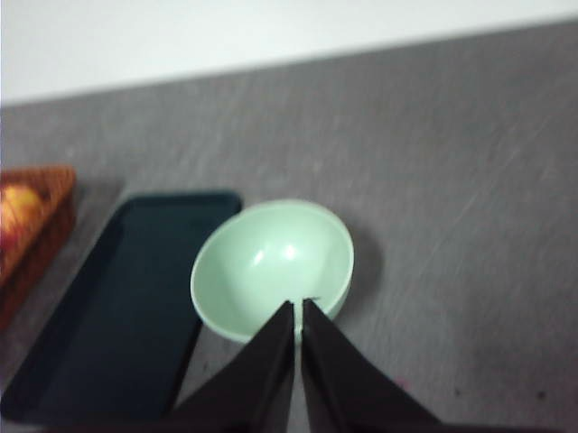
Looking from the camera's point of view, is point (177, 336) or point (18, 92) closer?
point (177, 336)

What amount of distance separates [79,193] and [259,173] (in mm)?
255

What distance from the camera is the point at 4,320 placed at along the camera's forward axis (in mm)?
413

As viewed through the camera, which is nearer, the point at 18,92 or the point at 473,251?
the point at 473,251

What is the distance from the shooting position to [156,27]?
0.678m

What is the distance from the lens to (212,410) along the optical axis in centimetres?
7.0

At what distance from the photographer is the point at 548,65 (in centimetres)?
50.9

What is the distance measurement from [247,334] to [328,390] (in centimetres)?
25.8

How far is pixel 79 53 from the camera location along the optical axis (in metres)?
0.739

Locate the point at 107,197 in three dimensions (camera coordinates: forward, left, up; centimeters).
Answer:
(53.5, 24.7, 2.4)

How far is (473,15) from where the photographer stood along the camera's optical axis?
0.588m

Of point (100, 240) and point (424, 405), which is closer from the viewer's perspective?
point (424, 405)

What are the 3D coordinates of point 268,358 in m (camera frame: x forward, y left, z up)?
(0.088, 0.006, -0.031)

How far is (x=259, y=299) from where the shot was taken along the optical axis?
0.380 meters

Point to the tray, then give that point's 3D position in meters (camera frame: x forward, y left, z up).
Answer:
(122,299), at (0.407, 0.173, -0.083)

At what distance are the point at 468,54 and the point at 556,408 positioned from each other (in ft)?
1.528

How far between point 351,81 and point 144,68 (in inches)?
15.32

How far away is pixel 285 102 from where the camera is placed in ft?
1.950
